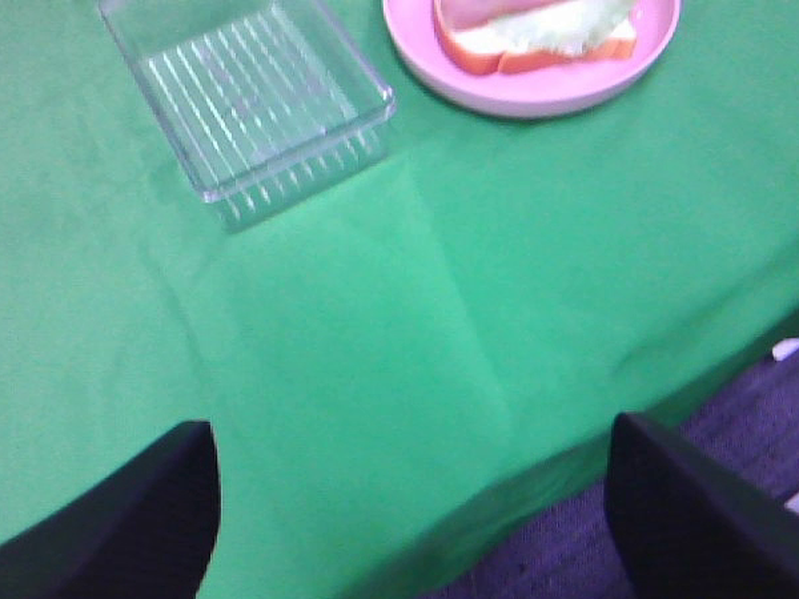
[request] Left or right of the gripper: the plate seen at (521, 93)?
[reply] Hmm, right.
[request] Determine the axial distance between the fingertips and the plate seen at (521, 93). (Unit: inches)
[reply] Something like 14.9 inches.
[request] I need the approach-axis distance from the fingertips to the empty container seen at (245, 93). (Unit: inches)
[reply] About 15.6 inches.
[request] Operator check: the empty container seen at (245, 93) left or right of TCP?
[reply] Looks like left.
